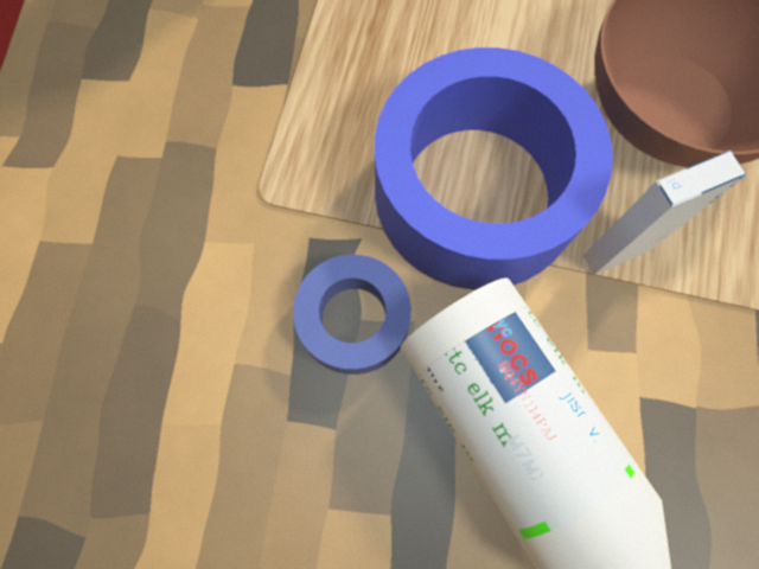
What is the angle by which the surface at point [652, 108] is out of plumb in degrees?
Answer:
90°
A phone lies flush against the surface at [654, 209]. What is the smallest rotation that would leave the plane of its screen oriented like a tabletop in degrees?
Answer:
90°
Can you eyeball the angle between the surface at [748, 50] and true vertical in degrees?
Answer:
33°
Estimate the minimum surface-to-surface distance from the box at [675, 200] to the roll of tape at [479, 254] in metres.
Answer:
0.01 metres
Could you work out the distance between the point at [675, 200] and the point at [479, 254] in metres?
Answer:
0.08 metres
